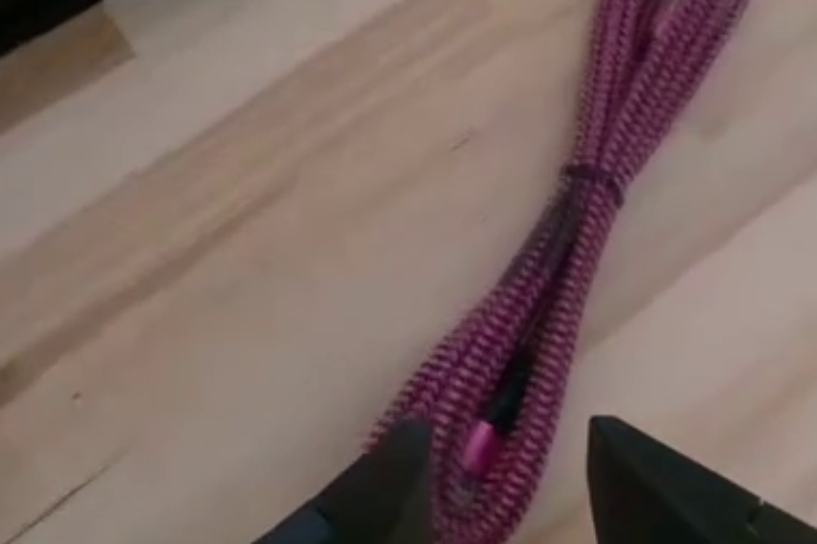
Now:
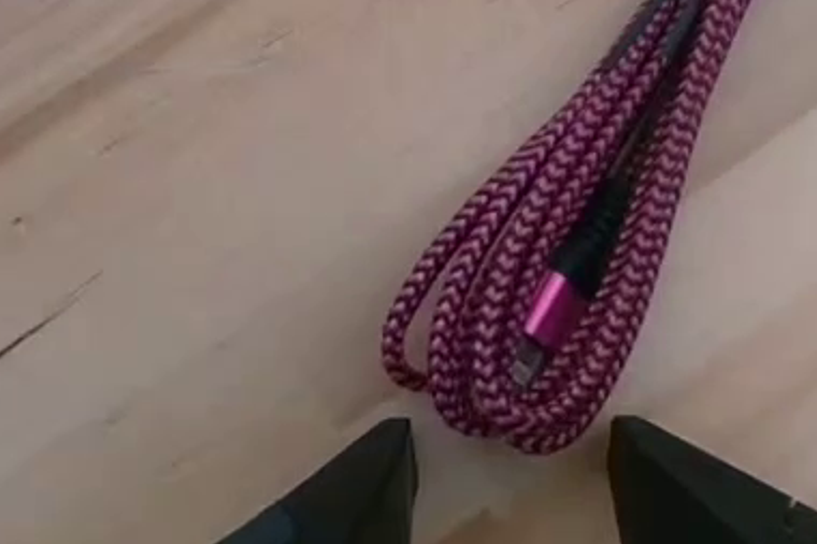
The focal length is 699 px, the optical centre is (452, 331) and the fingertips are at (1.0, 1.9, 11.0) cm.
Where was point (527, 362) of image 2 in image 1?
[466, 488]
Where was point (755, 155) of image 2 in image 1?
[637, 317]
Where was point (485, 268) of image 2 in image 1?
[432, 418]
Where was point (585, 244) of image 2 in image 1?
[505, 398]
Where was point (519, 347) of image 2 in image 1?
[457, 479]
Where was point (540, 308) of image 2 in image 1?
[471, 449]
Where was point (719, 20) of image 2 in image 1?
[590, 235]
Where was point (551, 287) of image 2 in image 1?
[478, 432]
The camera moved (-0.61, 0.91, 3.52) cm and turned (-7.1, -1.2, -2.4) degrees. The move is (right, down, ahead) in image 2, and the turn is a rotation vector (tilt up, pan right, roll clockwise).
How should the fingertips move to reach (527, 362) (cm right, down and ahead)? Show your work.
Same point in image 1: (466, 488)
Lens distortion: small
Corrected for the turn = (466, 488) rotated by (7.1, 1.2, 2.4) degrees = (476, 400)
Disparity in x = 476 - 527 = -51 px
Pixels from centre = 476 - 452 = 24 px
Depth = (focal length * move right - pixels from centre * move ahead) / disparity = (699 * (-0.61) - 24 * 3.52) / (-51) = (-426.39 - 84.48) / (-51) = -510.87 / (-51) = 10.0 cm
Right of the camera = (x - centre x) * depth / focal length = (527 - 452) * 10.0 / 699 = 1.1 cm
Down from the camera = (y - centre y) * depth / focal length = (362 - 331) * 10.0 / 699 = 0.4 cm
From the fingertips = (right, down, depth) - fingertips = (1.1, 0.4, 10.0) - (1.0, 1.9, 11.0) = (0.1, -1.5, -1.0) cm
Between the fingers? maybe
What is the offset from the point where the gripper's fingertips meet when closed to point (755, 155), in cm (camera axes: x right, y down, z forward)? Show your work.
Same point in image 1: (637, 317)
Lens distortion: small
Corrected for the turn = (637, 317) rotated by (7.1, 1.2, 2.4) degrees = (657, 238)
Disparity in x = 657 - 755 = -98 px
Pixels from centre = 657 - 452 = 205 px
Depth = (focal length * move right - pixels from centre * move ahead) / disparity = (699 * (-0.61) - 205 * 3.52) / (-98) = (-426.39 - 721.6) / (-98) = -1147.99 / (-98) = 11.7 cm
Right of the camera = (x - centre x) * depth / focal length = (755 - 452) * 11.7 / 699 = 5.1 cm
Down from the camera = (y - centre y) * depth / focal length = (155 - 331) * 11.7 / 699 = -2.9 cm
From the fingertips = (right, down, depth) - fingertips = (5.1, -2.9, 11.7) - (1.0, 1.9, 11.0) = (4.1, -4.8, 0.7) cm
Between the fingers? no
